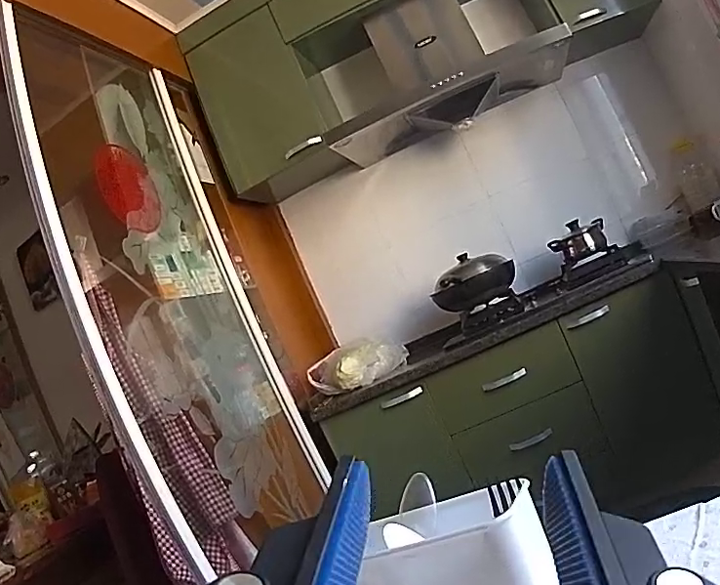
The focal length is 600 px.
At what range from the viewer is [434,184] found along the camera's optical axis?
245.7 centimetres

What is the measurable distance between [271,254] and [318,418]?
0.718 metres

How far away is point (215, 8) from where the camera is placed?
2.238 metres

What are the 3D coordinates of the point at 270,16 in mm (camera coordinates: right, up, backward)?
(-379, 1085, -2189)

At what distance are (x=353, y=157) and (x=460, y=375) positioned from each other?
3.087ft

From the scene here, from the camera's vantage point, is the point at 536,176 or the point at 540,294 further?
the point at 536,176

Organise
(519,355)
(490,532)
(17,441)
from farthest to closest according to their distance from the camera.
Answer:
1. (17,441)
2. (519,355)
3. (490,532)

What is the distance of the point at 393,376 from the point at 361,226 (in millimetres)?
794

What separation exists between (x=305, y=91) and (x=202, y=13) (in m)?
0.612

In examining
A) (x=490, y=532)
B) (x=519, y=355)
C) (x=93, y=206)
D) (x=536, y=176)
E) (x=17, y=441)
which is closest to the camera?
(x=490, y=532)

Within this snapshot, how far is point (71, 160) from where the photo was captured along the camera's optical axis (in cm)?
143.2

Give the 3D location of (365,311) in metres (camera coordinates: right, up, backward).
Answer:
(0.022, -0.078, -2.551)

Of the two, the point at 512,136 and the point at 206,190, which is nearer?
the point at 206,190

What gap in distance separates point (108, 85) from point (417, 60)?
1.111 metres

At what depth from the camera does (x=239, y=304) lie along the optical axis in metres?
1.993

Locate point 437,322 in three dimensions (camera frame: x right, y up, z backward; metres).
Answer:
(0.319, -0.124, -2.468)

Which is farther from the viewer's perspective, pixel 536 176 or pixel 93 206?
pixel 536 176

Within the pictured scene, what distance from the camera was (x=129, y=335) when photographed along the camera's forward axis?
139.3cm

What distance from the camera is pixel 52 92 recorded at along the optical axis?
1441mm

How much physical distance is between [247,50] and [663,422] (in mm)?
2056

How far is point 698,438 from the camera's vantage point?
1.741 meters

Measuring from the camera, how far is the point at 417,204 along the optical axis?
2.477 m

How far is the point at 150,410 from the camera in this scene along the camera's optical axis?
133.8cm
